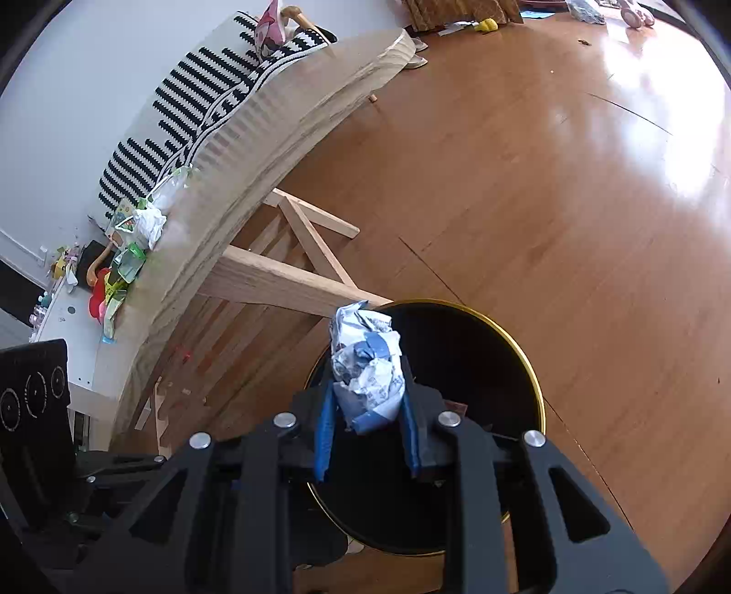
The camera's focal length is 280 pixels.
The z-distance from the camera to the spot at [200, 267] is 15.6 cm.
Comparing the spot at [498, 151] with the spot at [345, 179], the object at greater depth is the spot at [345, 179].
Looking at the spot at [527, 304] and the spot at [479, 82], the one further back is the spot at [479, 82].
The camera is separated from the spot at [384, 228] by 71.1 cm.
